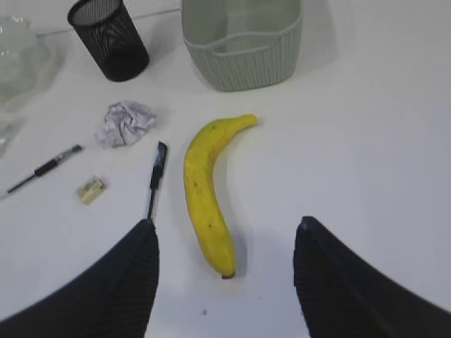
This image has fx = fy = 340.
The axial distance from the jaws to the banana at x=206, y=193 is 0.216 m.
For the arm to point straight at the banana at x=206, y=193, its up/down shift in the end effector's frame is 0.115 m down.
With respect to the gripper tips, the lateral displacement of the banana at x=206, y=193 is 0.014 m left.
